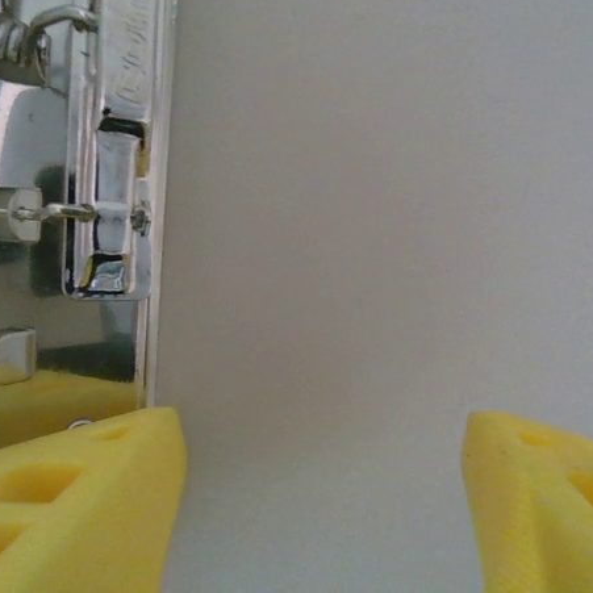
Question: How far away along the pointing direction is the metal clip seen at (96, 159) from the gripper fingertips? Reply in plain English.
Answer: 0.6 inches in the pointing direction.

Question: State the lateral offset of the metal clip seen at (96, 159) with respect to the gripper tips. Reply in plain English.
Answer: 1.5 inches to the left, approximately.

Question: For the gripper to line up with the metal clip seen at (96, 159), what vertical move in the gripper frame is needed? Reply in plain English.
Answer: Move 1.9 inches up.

